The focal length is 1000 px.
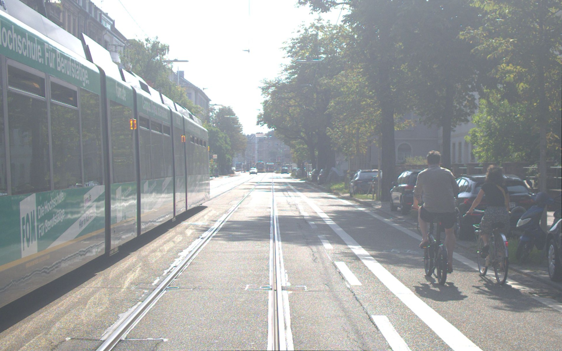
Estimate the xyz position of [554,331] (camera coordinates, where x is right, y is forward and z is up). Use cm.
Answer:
(277, 1008, -159)

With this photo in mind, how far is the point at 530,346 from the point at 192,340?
305 cm

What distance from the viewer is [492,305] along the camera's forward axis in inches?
473

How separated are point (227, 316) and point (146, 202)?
763 centimetres

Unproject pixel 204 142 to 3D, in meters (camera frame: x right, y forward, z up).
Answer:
(-2.37, 31.94, 0.95)

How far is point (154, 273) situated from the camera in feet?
48.2

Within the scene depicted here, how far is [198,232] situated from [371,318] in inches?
529

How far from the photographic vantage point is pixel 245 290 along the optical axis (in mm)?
12607

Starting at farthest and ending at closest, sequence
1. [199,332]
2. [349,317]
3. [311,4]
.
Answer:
[311,4] > [349,317] > [199,332]

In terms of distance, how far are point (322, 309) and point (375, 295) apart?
144 centimetres

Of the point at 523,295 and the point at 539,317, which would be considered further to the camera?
the point at 523,295

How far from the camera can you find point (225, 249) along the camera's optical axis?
18.8 metres

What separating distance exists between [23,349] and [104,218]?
5.09 meters

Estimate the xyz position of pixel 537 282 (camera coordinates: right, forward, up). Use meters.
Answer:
(3.87, 15.02, -1.64)

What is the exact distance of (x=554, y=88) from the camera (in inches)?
753

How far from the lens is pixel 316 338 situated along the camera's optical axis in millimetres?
9165

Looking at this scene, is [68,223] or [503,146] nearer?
[68,223]

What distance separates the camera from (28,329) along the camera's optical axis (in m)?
9.58

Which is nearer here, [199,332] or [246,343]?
[246,343]

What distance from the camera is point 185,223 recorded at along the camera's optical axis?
27.5 metres

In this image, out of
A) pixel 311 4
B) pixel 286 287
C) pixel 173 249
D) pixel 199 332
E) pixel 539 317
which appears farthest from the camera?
pixel 311 4

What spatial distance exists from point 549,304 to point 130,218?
22.1 ft

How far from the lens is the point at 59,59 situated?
1114 centimetres
